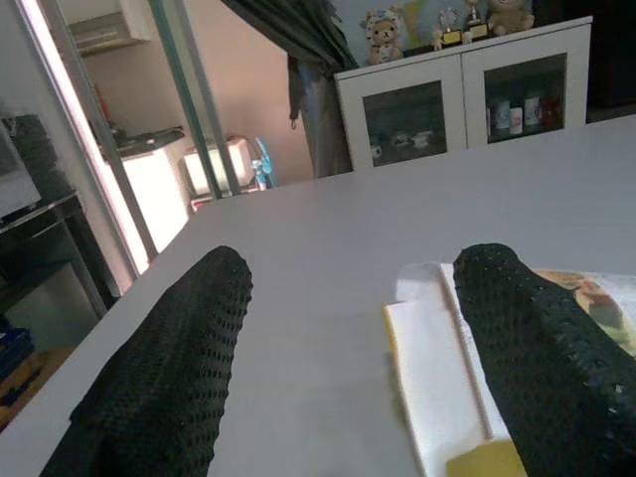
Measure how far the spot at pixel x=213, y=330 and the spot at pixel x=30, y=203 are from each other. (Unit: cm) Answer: 133.3 cm
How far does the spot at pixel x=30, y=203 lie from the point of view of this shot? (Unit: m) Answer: 1.135 m
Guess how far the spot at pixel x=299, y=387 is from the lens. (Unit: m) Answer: 0.270 m
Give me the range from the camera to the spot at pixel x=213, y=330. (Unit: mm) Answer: 77 mm
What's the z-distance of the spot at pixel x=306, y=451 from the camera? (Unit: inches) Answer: 8.8 in
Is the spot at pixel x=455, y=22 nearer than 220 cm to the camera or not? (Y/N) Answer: Y
